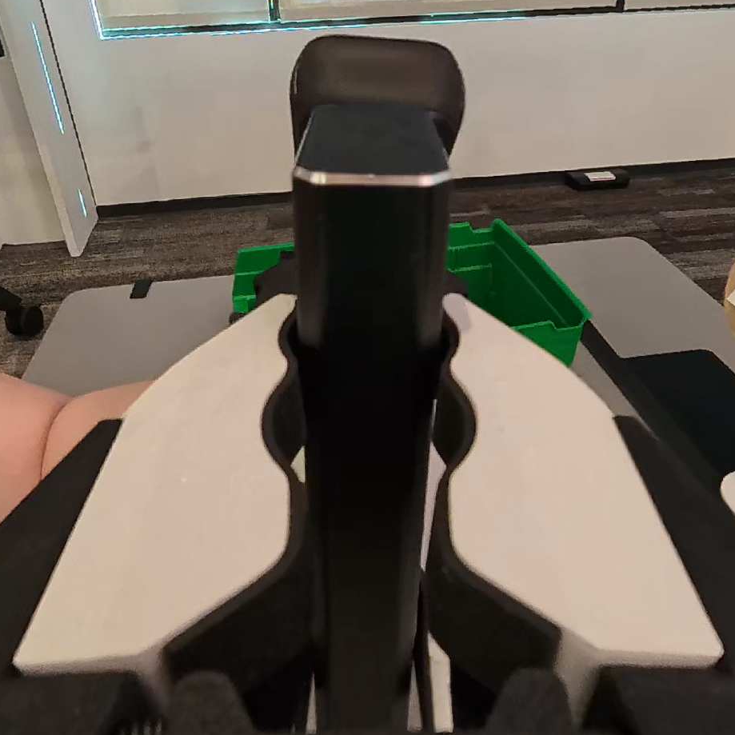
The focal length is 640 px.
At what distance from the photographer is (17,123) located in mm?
2496

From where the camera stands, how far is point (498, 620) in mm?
70

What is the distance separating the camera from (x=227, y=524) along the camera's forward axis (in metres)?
0.079

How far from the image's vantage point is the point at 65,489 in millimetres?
83

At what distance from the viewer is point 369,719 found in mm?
158

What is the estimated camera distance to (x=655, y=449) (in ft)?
0.289

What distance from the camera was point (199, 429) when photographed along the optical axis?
9.3cm

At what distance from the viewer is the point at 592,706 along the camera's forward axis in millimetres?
66

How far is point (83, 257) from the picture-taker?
2625mm

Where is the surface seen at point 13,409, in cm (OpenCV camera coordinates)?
(-23.2, 2.7, 42.8)
